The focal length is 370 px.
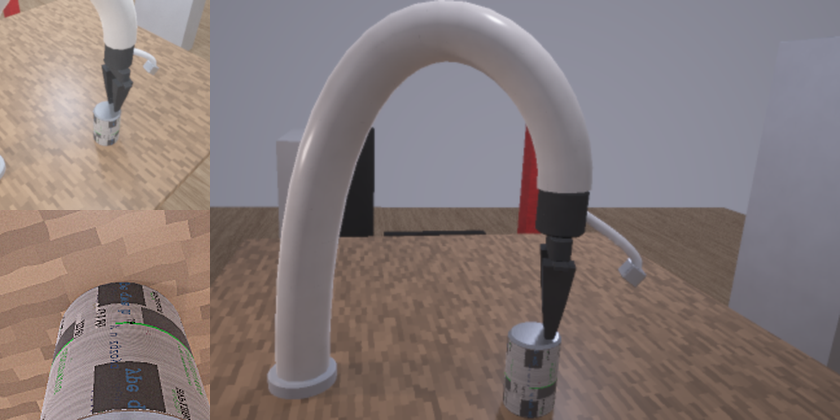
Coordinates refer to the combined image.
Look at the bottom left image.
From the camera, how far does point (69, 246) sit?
199 millimetres

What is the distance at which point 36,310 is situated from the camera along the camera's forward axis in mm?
216

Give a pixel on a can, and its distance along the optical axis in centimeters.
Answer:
[125,413], 11.3 centimeters

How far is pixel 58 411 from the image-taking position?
127 millimetres

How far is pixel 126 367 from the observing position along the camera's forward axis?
13.4cm

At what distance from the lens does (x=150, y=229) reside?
19.4 cm
